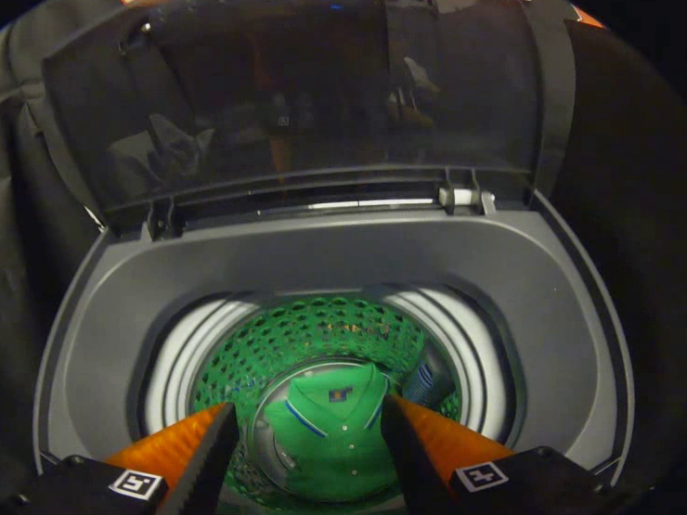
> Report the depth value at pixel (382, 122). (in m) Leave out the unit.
0.217
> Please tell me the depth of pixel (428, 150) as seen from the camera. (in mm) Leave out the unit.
235
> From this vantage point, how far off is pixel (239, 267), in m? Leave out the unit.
0.241
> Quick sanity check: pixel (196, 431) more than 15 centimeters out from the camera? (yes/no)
No
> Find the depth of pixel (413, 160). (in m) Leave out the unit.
0.241
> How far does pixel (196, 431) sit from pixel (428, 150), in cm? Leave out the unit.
27.3
